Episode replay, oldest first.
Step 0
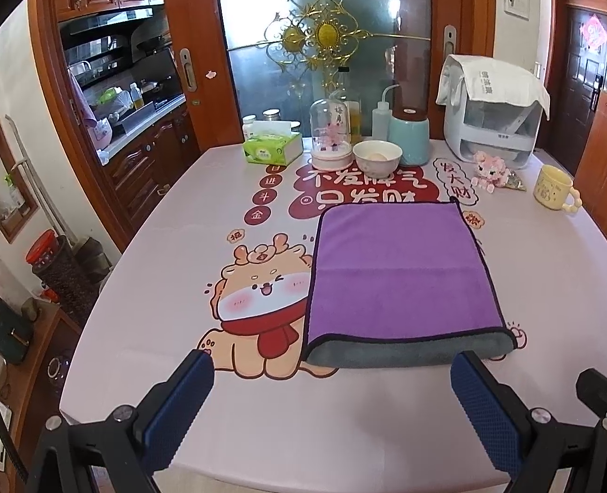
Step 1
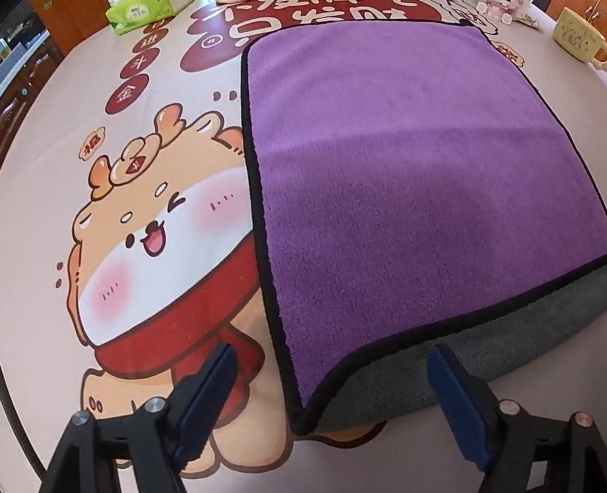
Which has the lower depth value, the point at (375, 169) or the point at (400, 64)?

point at (375, 169)

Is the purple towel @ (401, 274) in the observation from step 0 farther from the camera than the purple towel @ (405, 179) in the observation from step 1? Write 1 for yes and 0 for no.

1

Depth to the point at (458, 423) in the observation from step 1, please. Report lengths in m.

0.070

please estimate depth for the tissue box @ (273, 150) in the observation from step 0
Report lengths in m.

0.710

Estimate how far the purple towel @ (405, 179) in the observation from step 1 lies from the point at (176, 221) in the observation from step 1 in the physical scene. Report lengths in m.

0.143

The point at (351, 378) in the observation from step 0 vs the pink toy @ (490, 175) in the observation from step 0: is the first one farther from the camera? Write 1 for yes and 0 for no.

0

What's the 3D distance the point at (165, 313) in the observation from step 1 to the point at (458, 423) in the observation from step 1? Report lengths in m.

0.154

